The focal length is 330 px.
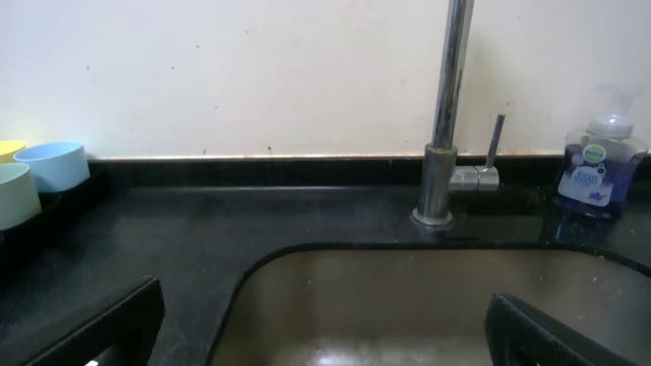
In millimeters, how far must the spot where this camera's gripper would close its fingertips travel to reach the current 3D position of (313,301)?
303

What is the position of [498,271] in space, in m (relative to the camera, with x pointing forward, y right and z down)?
(0.396, 0.209, 0.102)

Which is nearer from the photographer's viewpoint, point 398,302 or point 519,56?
point 398,302

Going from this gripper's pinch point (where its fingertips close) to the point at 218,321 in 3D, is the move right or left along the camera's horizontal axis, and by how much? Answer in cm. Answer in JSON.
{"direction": "left", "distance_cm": 9.5}

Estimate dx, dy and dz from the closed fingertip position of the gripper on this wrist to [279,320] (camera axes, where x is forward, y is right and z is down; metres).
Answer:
(0.253, -0.048, 0.112)

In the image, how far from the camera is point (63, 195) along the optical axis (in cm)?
44.9

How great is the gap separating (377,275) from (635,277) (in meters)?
0.280

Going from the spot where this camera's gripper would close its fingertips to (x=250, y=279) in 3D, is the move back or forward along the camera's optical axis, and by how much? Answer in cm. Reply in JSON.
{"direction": "forward", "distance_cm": 25.1}

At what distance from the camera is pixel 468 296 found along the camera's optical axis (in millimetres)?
396

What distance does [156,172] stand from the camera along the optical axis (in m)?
0.551

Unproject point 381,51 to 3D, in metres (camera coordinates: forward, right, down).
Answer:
(0.476, 0.083, -0.193)

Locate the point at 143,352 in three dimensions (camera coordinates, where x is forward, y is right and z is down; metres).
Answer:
(0.087, -0.047, 0.044)

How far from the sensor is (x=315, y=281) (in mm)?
391

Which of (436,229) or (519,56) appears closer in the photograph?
(436,229)

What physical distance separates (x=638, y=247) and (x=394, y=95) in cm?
35.3

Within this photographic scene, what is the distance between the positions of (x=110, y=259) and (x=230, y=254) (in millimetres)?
142

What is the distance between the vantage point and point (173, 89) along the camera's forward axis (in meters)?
0.510

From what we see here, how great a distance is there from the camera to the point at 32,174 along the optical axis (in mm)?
434

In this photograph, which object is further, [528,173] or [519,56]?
[528,173]

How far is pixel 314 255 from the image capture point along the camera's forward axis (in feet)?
1.303

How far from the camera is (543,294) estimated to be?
0.388 m

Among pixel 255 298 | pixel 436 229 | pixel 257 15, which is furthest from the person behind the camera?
pixel 257 15

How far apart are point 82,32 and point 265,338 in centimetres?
49.9

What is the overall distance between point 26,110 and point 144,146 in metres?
0.191

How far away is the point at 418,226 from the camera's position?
43.4cm

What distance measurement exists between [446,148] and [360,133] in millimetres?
156

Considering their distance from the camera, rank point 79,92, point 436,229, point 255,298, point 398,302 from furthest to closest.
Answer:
point 79,92 > point 436,229 > point 398,302 > point 255,298
